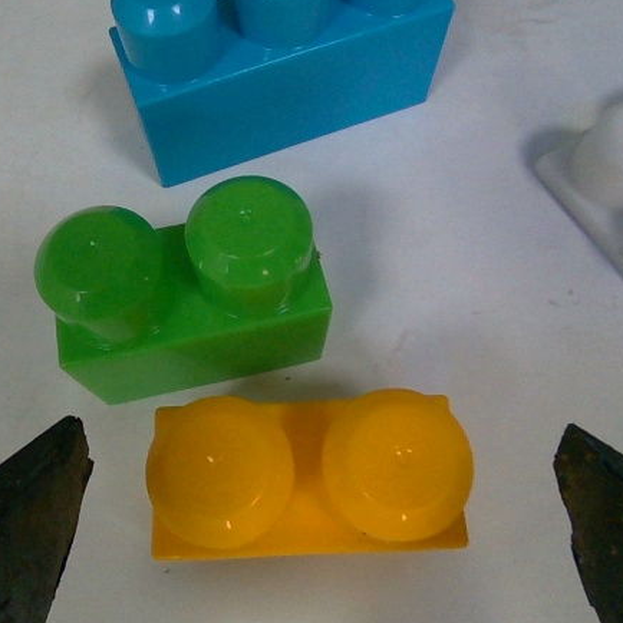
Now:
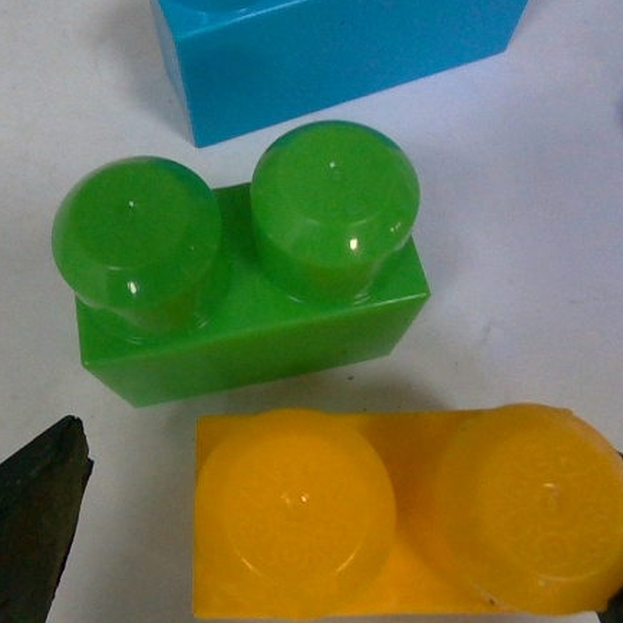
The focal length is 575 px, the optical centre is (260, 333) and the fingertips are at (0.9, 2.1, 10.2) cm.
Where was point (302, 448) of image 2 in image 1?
[221, 423]
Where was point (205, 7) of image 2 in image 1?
[163, 80]
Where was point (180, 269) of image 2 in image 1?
[131, 292]
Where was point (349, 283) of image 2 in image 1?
[266, 300]
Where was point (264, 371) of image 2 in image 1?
[213, 372]
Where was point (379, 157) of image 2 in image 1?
[280, 204]
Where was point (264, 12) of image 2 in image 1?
[211, 82]
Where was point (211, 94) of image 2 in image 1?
[172, 146]
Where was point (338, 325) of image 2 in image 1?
[263, 332]
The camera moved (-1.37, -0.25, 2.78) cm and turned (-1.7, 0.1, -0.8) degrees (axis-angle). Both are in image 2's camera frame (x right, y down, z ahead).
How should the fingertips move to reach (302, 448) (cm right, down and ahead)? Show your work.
Same point in image 1: (221, 423)
Lens distortion: small
With the camera's turn undone = (221, 423) rotated by (1.7, -0.1, 0.8) degrees = (219, 405)
Shift in x = 219 - 302 = -83 px
Pixels from centre = 219 - 260 = -41 px
Depth = (focal length × move right - pixels from centre × move ahead) / shift = (575 × (-1.37) - (-41) × 2.78) / (-83) = (-787.75 - (-113.98)) / (-83) = -673.77 / (-83) = 8.1 cm
Right of the camera = (x - centre x) × depth / focal length = (302 - 260) × 8.1 / 575 = 0.6 cm
Down from the camera = (y - centre y) × depth / focal length = (448 - 333) × 8.1 / 575 = 1.6 cm
Offset = (right, down, depth) - fingertips = (0.6, 1.6, 8.1) - (0.9, 2.1, 10.2) = (-0.3, -0.5, -2.1) cm
Between the fingers? maybe
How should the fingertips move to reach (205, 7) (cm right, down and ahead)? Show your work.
Same point in image 1: (163, 80)
Lens distortion: small
With the camera's turn undone = (163, 80) rotated by (1.7, -0.1, 0.8) degrees = (164, 58)
Shift in y = 58 - 7 = 51 px
Pixels from centre = 58 - 333 = -275 px
Depth = (focal length × move down - pixels from centre × move ahead) / shift = (575 × (-0.25) - (-275) × 2.78) / 51 = (-143.75 - (-764.5)) / 51 = 620.75 / 51 = 12.2 cm
Right of the camera = (x - centre x) × depth / focal length = (205 - 260) × 12.2 / 575 = -1.2 cm
Down from the camera = (y - centre y) × depth / focal length = (7 - 333) × 12.2 / 575 = -6.9 cm
Offset = (right, down, depth) - fingertips = (-1.2, -6.9, 12.2) - (0.9, 2.1, 10.2) = (-2.1, -9.0, 2.0) cm
Between the fingers? no
